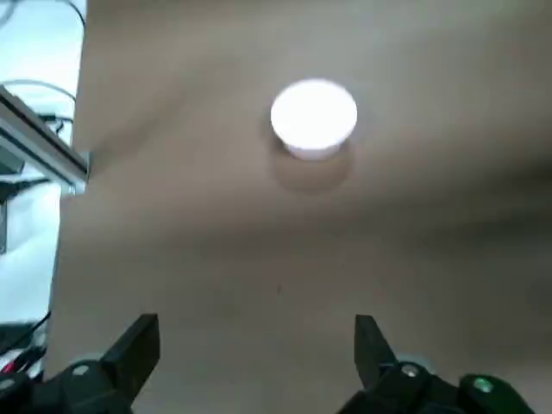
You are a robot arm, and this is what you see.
how far away is the bowl near (314, 118) from the surface at (245, 224)
(in cm) Round it. Reply in plain English.
=> The segment joining the surface at (245, 224) and the bowl near (314, 118) has a length of 18 cm.
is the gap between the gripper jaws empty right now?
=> Yes, nothing between them.
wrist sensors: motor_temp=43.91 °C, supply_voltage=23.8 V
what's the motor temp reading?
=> 43.91 °C
Depth estimate for the surface at (391, 291), please. (in cm) Round it. Reply in plain English.
=> The camera sees the surface at (391, 291) at a depth of 40 cm.
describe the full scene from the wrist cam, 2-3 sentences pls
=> A bright white round object sits on a plain brownish-grey surface, with a faint reflection just below it. Two dark gripper fingers reach in from the bottom corners. Along the left edge there's a metal bar, some dark cables and a bright white area.
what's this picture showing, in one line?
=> A robot gripper's view of a brownish-grey surface with a single white round object on it.
